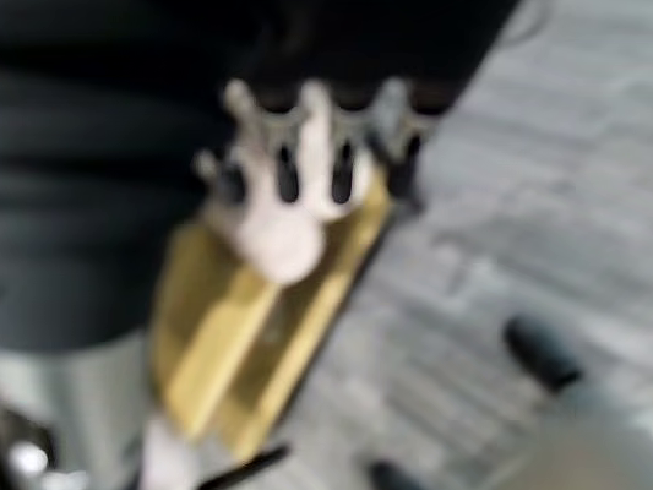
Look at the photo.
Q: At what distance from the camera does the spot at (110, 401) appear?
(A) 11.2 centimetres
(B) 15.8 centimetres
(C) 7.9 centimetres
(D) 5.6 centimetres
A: (B)
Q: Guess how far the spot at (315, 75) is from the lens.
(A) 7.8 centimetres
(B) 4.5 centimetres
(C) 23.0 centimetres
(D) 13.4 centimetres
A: (A)
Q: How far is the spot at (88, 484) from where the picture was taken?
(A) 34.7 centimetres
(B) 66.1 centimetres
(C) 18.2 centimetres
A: (C)
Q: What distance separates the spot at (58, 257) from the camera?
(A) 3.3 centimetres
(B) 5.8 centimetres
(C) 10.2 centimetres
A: (C)
